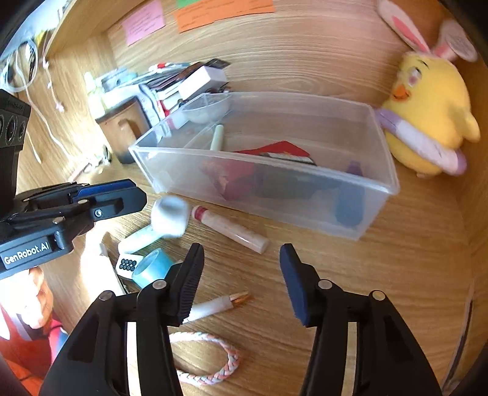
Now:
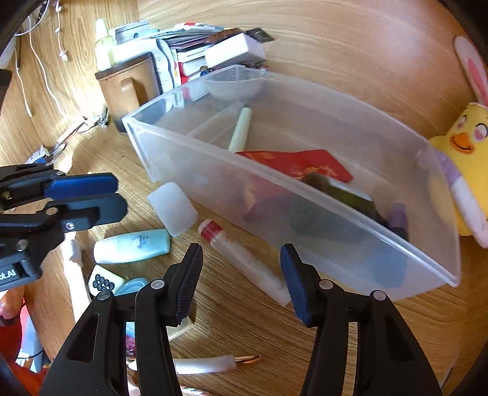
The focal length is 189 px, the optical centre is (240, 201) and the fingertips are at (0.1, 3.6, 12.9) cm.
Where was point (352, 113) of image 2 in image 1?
[305, 106]
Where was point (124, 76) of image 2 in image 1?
[120, 118]
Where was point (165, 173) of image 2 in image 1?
[165, 184]
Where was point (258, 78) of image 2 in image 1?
[224, 99]
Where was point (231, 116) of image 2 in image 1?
[209, 133]
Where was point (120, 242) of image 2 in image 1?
[138, 233]
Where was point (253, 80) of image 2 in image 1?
[221, 102]
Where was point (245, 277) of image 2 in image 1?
[232, 239]
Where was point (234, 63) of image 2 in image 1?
[202, 92]
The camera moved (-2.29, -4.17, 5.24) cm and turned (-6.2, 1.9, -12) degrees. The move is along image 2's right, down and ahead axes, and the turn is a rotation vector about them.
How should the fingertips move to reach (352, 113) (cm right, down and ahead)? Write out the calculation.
Match in image 1: (305, 106)
Lens distortion: too large to triangulate
Depth ≈ 16.2 cm
Right of the camera ≈ 12.1 cm
Down from the camera ≈ -9.6 cm
From the fingertips = (right, down, depth) − fingertips = (12.1, -9.6, 16.2) − (0.1, 3.6, 12.9) = (12.0, -13.2, 3.3) cm
Between the fingers? no
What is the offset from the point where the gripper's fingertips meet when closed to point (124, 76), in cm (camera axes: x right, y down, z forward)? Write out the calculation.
Match in image 1: (120, 118)
Lens distortion: too large to triangulate
Depth ≈ 17.0 cm
Right of the camera ≈ -15.1 cm
Down from the camera ≈ -16.4 cm
From the fingertips = (right, down, depth) − fingertips = (-15.1, -16.4, 17.0) − (0.1, 3.6, 12.9) = (-15.2, -20.0, 4.1) cm
Between the fingers? no
